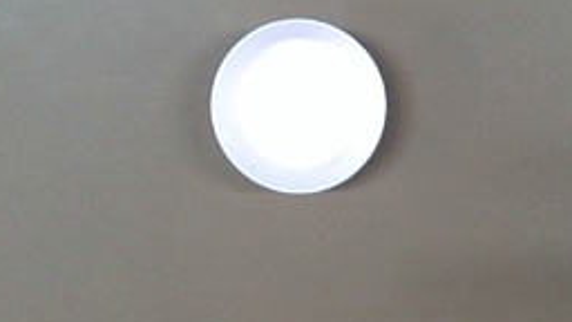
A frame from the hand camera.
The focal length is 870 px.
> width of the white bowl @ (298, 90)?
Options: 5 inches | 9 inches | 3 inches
5 inches
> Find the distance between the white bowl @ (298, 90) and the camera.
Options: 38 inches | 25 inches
25 inches
